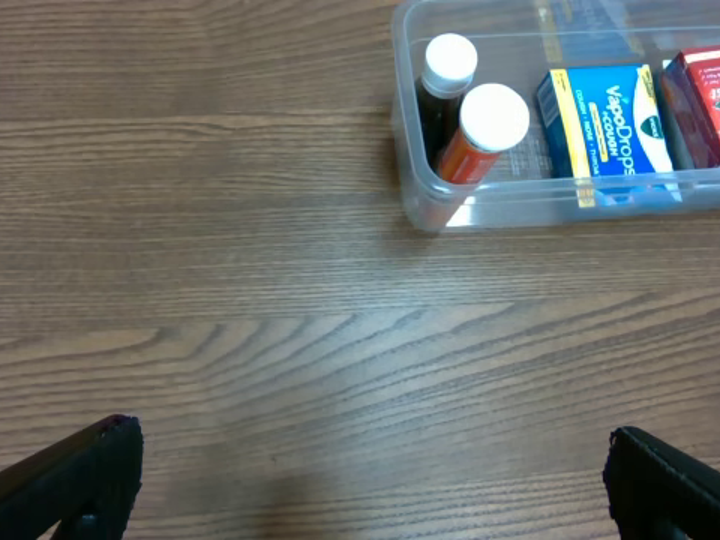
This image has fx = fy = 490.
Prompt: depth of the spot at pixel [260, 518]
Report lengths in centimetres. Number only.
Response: 31.1

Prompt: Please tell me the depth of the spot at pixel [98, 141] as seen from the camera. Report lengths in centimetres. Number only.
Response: 36.4

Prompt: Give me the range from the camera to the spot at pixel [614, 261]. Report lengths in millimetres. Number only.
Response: 369

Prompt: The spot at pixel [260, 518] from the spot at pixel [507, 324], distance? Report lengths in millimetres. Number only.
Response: 212

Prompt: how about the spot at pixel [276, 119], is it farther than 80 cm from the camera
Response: No.

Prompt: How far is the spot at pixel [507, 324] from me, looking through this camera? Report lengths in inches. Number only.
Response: 13.8

